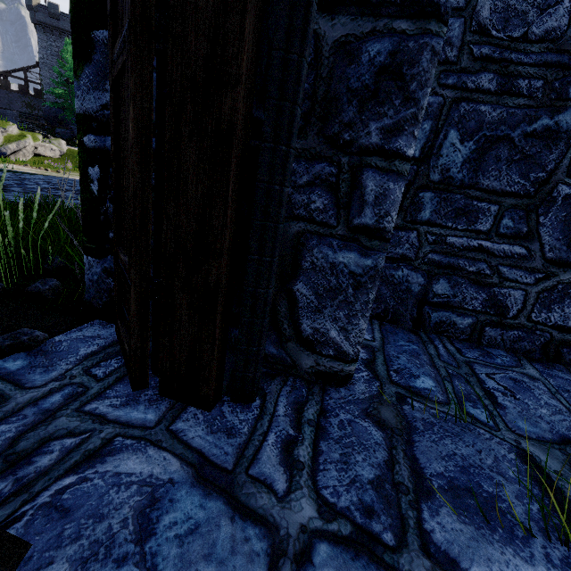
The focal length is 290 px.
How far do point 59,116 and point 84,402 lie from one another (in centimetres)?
4558

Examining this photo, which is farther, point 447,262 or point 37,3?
point 37,3

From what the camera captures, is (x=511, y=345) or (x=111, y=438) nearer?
(x=111, y=438)

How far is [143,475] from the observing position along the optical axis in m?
1.29

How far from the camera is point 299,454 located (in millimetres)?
1522

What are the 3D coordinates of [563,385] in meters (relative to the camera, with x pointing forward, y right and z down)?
(2.70, 2.63, 0.95)

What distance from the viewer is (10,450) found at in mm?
1304

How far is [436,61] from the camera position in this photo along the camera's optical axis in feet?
5.07

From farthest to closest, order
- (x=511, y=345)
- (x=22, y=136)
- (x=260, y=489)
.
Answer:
1. (x=22, y=136)
2. (x=511, y=345)
3. (x=260, y=489)

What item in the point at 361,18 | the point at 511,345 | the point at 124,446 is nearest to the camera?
the point at 124,446

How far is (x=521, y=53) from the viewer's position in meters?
2.58

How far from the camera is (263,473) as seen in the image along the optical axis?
1390 millimetres

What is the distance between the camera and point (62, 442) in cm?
138

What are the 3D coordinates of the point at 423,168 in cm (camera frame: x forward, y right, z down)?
(300, 145, -123)

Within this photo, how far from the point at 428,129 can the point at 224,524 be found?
11.6 feet

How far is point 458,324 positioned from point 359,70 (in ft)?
9.42

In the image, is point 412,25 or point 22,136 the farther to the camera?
point 22,136

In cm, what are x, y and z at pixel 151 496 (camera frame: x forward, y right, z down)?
(121, -57, 89)

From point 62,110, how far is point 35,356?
4728cm

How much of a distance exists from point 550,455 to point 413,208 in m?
2.34

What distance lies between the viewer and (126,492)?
47.6 inches

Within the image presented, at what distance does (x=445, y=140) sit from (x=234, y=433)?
10.7 ft

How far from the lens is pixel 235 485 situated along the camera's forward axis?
131 centimetres
